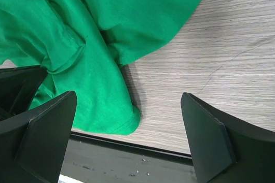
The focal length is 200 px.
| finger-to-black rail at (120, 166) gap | 23cm |
